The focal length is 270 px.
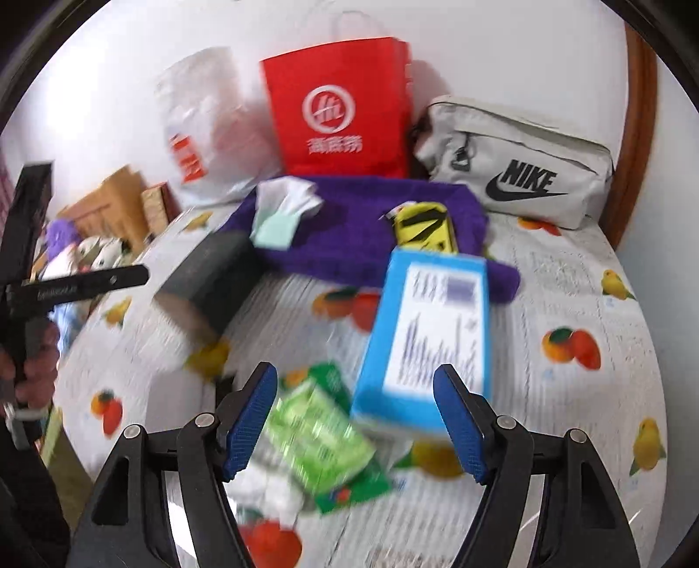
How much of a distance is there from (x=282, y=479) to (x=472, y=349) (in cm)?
16.4

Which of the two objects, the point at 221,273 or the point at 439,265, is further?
the point at 221,273

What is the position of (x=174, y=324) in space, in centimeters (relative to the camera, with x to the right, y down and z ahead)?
(-22.5, 3.4, 27.9)

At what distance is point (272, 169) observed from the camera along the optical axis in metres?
0.468

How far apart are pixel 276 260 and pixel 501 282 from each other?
253 mm

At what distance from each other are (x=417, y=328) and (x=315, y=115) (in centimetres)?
38.3

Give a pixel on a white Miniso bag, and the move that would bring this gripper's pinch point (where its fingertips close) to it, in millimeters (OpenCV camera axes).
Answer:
[205, 131], offset (-255, -318, 213)

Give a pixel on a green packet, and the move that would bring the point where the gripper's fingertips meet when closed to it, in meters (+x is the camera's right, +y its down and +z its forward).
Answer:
[319,437], offset (-0.025, 0.057, 0.032)

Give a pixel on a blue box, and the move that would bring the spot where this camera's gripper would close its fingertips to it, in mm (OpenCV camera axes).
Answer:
[428, 341], offset (49, -6, 48)

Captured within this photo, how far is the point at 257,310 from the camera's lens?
291mm

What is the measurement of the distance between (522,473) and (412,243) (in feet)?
0.931

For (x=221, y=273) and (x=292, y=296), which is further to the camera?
(x=292, y=296)

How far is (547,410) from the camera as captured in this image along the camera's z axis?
0.582 feet

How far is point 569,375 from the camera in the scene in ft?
0.633

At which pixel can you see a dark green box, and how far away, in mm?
(210, 280), 244 mm

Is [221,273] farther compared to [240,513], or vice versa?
[221,273]

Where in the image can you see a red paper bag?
(341, 114)

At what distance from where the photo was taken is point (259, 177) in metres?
0.457

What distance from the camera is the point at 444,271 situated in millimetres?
218

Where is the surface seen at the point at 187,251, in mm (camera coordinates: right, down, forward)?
(-290, -79, 396)

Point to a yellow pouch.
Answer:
[426, 227]

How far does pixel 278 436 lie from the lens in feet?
0.549

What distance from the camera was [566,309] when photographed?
245 mm
